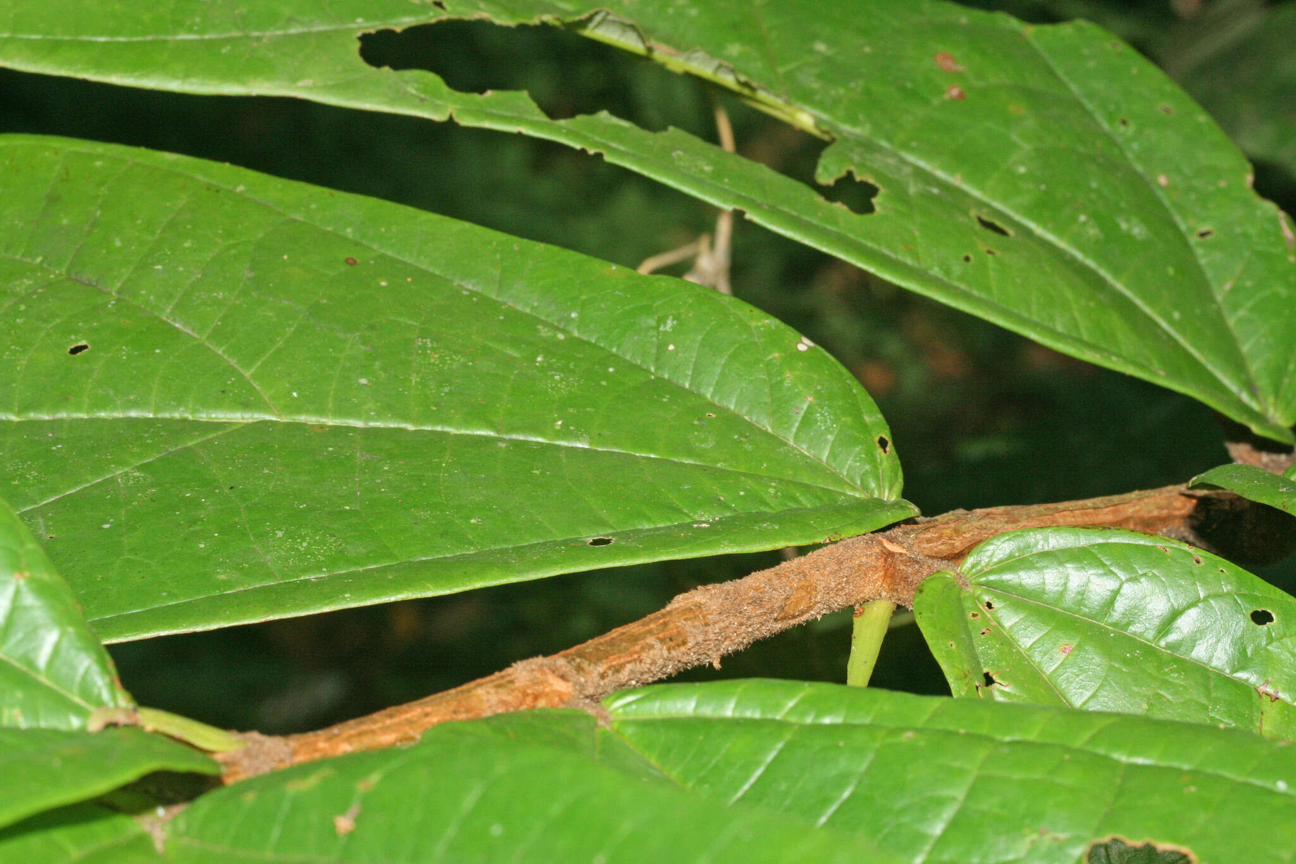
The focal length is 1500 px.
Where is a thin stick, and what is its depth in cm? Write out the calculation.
Pixel: (722, 618)
Edge pixels: (224, 773), (1212, 494)
Span in the image = √((1212 − 224)² + (773 − 494)²) = 1027 px
Physical span ≈ 15.0 cm
Distance = focal length × physical span ÷ span in the image = 1500 × 15.0 ÷ 1027 = 21.9 cm
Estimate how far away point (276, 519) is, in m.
0.213
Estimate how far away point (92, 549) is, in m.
0.209
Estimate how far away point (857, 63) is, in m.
0.306
